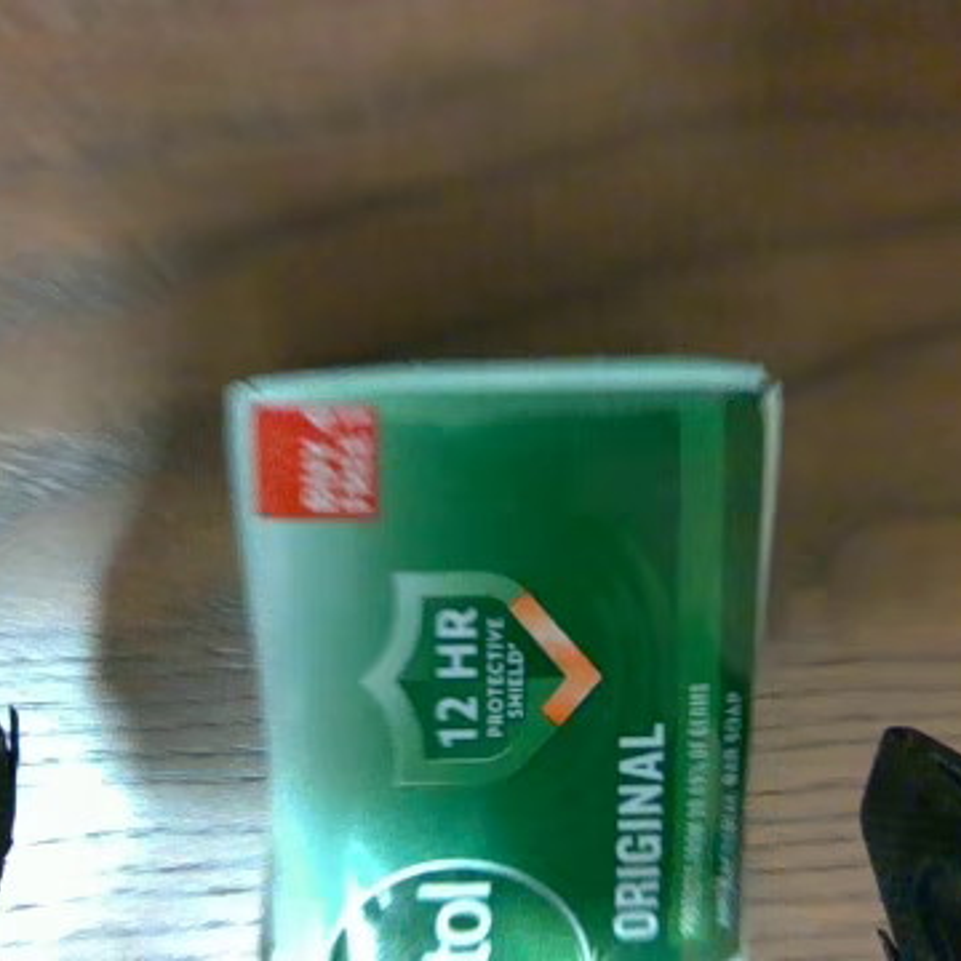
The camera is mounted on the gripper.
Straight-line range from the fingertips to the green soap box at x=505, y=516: 3 centimeters.
